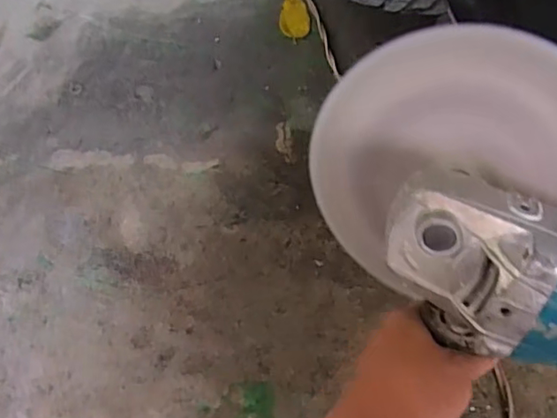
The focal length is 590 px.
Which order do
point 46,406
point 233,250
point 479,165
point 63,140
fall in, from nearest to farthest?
point 479,165, point 46,406, point 233,250, point 63,140

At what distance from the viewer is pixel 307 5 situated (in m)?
0.89

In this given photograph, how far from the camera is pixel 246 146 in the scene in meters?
0.74

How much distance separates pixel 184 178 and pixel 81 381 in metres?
0.26

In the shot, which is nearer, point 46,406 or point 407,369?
point 407,369

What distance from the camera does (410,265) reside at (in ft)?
1.29

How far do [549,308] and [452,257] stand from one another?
6.2 centimetres

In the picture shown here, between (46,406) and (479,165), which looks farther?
(46,406)

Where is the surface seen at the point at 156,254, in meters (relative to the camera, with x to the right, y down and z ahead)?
(-0.135, 0.050, 0.650)

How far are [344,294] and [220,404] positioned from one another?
0.574 ft

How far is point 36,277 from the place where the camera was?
625 millimetres

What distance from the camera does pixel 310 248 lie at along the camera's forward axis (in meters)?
0.67

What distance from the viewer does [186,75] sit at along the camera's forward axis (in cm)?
80.1

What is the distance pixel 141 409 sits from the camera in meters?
0.56

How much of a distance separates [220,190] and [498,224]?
0.40m

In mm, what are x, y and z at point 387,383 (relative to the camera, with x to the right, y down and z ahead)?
(65, 104, 352)

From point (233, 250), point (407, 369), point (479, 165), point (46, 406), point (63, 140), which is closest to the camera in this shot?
point (407, 369)

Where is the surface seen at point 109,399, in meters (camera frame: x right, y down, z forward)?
(-0.163, 0.183, 0.566)

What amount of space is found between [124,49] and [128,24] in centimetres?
5.4

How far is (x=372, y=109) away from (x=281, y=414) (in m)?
0.31

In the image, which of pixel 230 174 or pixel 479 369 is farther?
pixel 230 174

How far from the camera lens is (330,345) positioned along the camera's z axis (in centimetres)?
60.6

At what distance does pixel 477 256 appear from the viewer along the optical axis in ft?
1.18
